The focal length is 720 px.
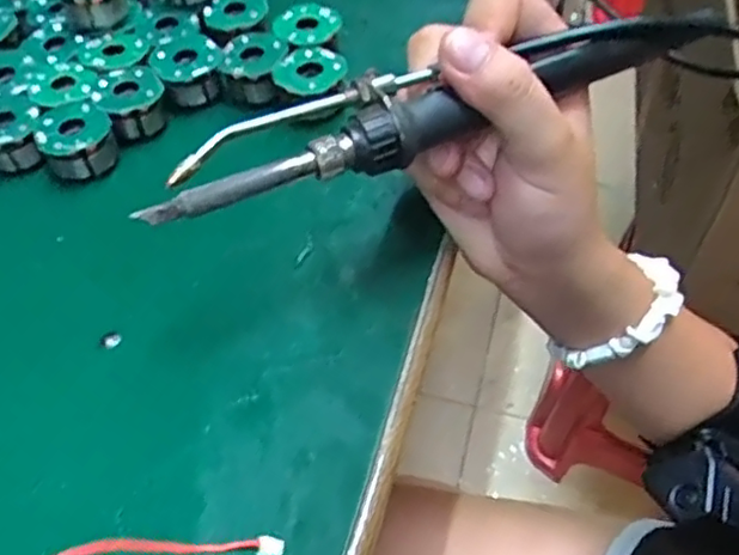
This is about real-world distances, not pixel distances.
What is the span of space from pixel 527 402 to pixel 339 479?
0.90m

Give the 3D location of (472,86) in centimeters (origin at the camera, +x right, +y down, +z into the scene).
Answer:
(3.2, -5.8, 22.3)

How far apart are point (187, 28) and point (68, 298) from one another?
0.496 feet

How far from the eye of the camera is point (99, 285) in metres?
0.28

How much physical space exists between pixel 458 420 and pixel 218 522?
0.94 m

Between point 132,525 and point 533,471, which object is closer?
point 132,525

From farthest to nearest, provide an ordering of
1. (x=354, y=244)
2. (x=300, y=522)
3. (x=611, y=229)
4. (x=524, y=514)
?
(x=611, y=229)
(x=524, y=514)
(x=354, y=244)
(x=300, y=522)

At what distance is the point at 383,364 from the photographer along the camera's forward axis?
0.26 m

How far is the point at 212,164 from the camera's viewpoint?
0.22 meters

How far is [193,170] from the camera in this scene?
216 millimetres

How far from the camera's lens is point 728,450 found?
334mm

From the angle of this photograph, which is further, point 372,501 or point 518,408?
point 518,408

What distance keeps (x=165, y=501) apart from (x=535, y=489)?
899 millimetres

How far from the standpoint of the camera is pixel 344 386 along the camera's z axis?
0.25 metres

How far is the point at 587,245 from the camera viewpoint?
266mm

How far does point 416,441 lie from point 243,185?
0.99 metres

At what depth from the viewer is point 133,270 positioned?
0.929 feet

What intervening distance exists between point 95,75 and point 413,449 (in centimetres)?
92.9

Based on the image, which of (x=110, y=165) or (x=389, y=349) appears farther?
(x=110, y=165)

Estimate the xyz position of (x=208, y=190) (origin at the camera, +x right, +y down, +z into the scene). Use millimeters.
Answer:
(-47, -25, 213)

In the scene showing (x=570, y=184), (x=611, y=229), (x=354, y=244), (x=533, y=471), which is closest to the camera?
(x=570, y=184)

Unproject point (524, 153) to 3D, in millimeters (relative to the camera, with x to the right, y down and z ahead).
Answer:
(50, -40, 234)

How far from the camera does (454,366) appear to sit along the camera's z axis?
1076mm
